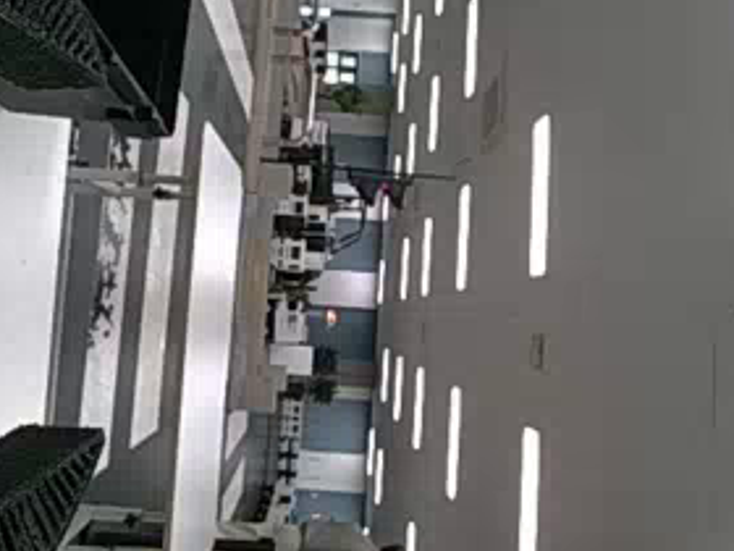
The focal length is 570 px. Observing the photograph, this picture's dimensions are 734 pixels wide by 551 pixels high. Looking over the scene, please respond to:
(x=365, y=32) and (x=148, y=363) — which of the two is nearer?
(x=148, y=363)

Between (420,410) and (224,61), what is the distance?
5.725 meters

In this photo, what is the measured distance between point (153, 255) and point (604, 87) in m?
3.022

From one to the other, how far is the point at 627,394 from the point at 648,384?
0.199 m

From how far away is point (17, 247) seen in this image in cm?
50.9

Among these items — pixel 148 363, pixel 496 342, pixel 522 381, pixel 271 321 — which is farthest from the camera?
pixel 271 321

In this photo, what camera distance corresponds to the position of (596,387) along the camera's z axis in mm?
3540

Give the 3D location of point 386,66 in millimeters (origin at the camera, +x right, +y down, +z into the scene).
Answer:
(386, -4334, 11717)

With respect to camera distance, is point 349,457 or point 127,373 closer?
point 127,373

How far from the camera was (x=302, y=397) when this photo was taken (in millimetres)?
13087

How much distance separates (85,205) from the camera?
2.325 meters

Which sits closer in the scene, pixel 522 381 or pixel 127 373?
pixel 127 373

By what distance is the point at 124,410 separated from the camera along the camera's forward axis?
9.859 ft

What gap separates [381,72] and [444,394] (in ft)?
23.621

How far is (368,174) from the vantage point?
7.107 metres

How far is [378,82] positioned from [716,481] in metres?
10.506

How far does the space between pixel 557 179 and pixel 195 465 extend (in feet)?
12.042

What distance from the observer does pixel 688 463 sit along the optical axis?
2.661m

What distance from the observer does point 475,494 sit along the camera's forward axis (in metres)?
5.793

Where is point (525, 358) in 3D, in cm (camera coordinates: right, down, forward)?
(126.8, 66.5, 474.0)

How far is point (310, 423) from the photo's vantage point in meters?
13.172

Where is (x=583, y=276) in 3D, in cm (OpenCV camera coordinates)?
(139.5, 0.5, 382.4)

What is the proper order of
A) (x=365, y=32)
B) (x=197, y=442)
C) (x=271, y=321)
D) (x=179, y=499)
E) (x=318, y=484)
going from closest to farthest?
(x=179, y=499)
(x=197, y=442)
(x=271, y=321)
(x=365, y=32)
(x=318, y=484)
